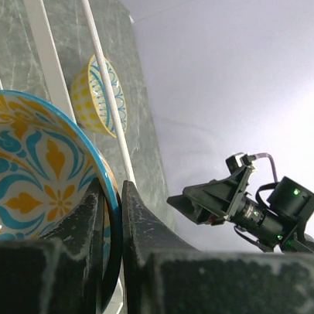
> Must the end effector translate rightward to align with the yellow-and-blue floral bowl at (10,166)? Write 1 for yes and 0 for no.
0
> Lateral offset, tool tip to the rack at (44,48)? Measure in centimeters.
Should be 5.1 centimeters to the left.
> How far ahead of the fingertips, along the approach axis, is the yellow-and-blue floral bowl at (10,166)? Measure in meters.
Looks like 0.018 meters.
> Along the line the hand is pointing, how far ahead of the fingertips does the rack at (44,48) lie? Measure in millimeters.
101 millimeters more.
